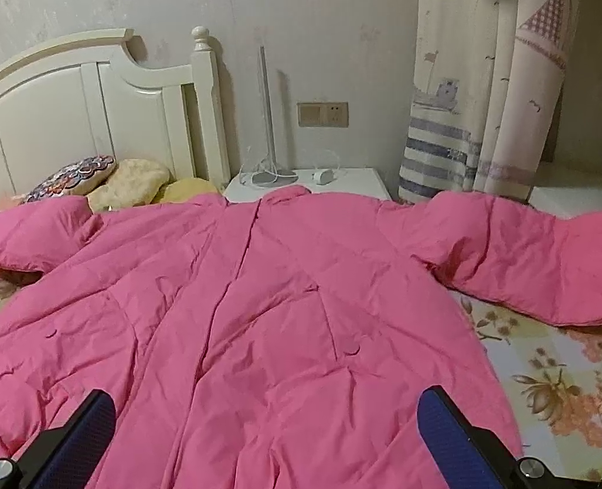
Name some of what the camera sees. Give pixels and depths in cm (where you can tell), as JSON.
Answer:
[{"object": "curtain", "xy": [487, 80]}, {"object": "white nightstand", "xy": [356, 183], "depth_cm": 115.1}]

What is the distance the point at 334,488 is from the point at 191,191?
1.10 m

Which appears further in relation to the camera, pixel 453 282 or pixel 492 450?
pixel 453 282

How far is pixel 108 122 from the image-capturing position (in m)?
1.19

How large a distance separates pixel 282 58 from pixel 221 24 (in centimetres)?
24.8

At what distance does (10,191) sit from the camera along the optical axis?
1331 millimetres

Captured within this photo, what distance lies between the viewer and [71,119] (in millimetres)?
1177

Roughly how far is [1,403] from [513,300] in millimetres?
572

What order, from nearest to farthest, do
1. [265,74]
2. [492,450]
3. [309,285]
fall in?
1. [492,450]
2. [309,285]
3. [265,74]

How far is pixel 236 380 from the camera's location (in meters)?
0.28

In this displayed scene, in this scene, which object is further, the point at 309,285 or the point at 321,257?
the point at 321,257

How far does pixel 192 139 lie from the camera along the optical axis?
1.24 meters

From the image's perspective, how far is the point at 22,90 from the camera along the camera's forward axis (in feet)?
3.59

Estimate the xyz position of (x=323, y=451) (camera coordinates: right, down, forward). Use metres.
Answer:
(0.018, 0.141, 0.220)

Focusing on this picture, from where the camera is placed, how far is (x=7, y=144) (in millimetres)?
1214

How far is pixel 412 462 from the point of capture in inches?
7.98

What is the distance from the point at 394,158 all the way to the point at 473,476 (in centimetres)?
129.2

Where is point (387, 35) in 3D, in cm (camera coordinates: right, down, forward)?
(30.3, -71.5, 105.8)
